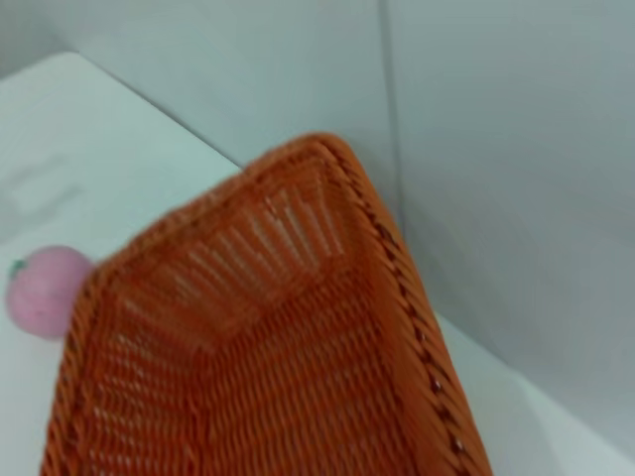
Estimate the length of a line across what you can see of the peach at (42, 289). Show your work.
Real size ≈ 6.7 cm
Edges: (25, 332), (61, 245)
Size in pixels = √((61 − 25)² + (332 − 245)²) = 94 px
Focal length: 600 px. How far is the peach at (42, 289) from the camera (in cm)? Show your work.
Depth = focal length × real size ÷ size in pixels = 600 × 6.7 ÷ 94 = 42.8 cm
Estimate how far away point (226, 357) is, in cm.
44.2
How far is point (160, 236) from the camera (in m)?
0.401
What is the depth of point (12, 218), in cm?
56.6
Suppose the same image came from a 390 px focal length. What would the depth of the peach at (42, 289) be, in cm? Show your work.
Depth = focal length × real size ÷ size in pixels = 390 × 6.7 ÷ 94 = 27.8 cm
